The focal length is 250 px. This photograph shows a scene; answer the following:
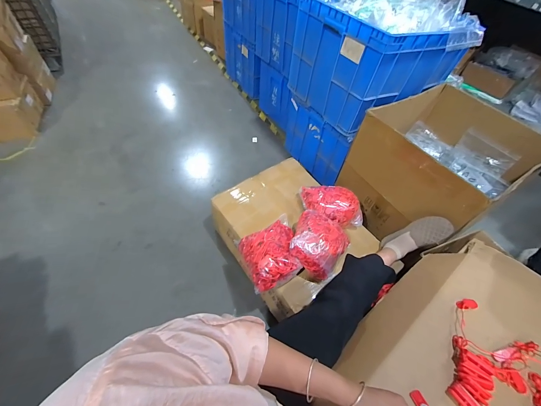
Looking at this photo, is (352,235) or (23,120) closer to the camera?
(352,235)

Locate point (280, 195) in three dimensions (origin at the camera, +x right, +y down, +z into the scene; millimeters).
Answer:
(43, -34, 1078)

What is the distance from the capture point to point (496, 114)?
3.509ft

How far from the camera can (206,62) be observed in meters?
2.29

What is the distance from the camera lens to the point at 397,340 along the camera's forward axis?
59.9 cm

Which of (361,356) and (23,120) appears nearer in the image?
(361,356)

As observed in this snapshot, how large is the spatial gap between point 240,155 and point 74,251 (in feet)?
3.22

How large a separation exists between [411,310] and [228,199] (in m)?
0.73

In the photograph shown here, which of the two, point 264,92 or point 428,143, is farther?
point 264,92

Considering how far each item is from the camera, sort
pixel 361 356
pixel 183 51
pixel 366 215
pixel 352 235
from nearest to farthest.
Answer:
pixel 361 356 < pixel 352 235 < pixel 366 215 < pixel 183 51

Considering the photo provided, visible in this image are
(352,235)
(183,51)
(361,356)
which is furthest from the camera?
(183,51)

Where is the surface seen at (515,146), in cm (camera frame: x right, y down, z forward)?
(102.7, -23.5, 106.6)

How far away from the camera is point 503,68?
186.7cm

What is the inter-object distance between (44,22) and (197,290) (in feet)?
7.59

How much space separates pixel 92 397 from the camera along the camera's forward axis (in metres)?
0.17

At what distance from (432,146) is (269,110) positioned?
40.27 inches

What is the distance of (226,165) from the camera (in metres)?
1.56

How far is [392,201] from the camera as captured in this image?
3.395ft

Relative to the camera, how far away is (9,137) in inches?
58.60

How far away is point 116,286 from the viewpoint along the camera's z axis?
1080 mm

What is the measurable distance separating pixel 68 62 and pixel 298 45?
202.2cm

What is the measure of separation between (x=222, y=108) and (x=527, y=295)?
1.76 m

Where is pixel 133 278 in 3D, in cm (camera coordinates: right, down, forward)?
(-59.6, 32.8, 110.0)
